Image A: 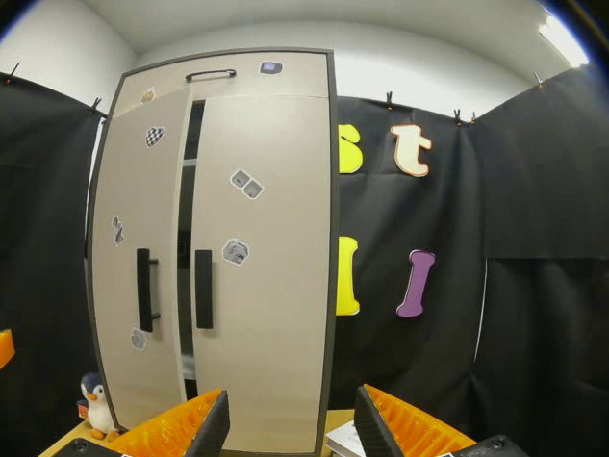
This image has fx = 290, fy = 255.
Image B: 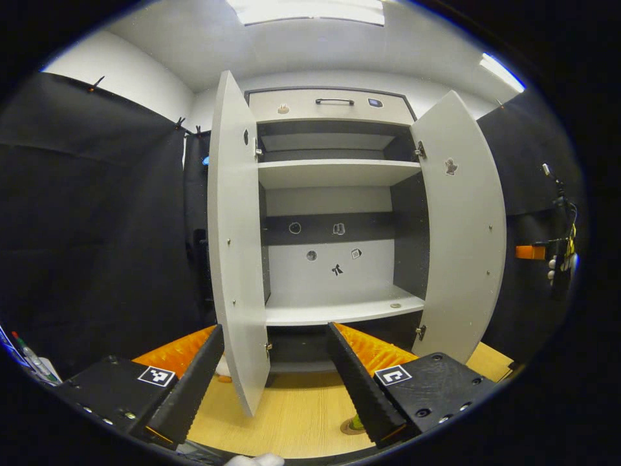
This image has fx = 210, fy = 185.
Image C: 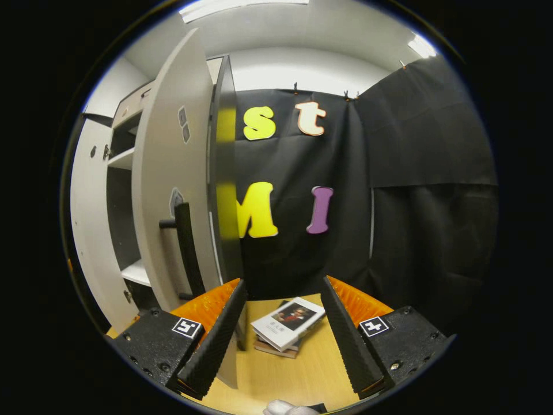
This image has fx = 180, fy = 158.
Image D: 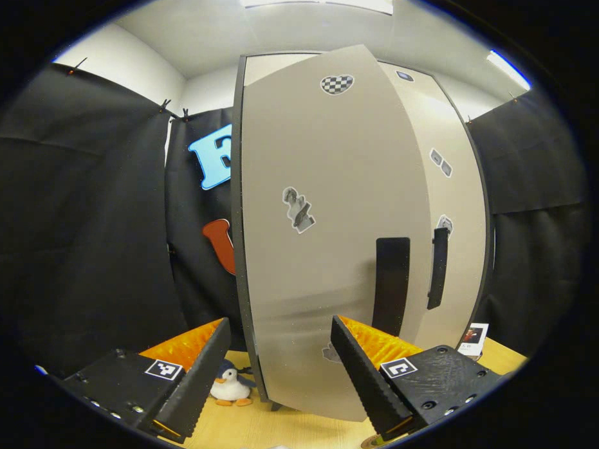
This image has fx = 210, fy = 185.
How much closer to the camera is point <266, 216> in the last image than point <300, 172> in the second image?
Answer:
25.5 cm
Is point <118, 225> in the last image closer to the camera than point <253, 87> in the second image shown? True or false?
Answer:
true
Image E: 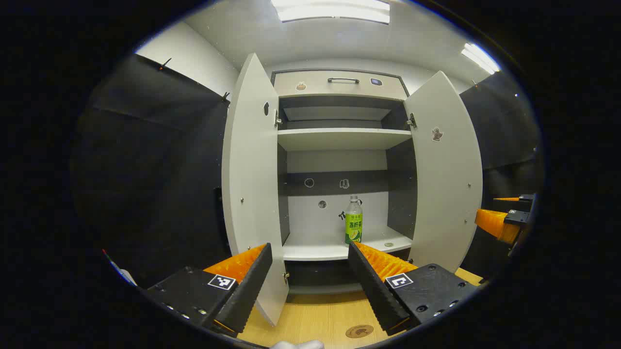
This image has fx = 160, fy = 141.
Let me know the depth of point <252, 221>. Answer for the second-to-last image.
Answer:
about 30.1 cm
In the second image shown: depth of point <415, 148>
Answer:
about 51.6 cm
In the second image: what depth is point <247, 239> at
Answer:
about 36.9 cm
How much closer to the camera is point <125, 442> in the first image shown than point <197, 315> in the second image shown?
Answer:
94.4 cm
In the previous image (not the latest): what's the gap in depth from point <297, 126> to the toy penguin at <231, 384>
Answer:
about 14.0 cm
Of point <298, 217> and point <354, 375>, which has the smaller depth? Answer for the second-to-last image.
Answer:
point <354, 375>
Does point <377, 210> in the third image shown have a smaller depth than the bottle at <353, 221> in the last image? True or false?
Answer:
false
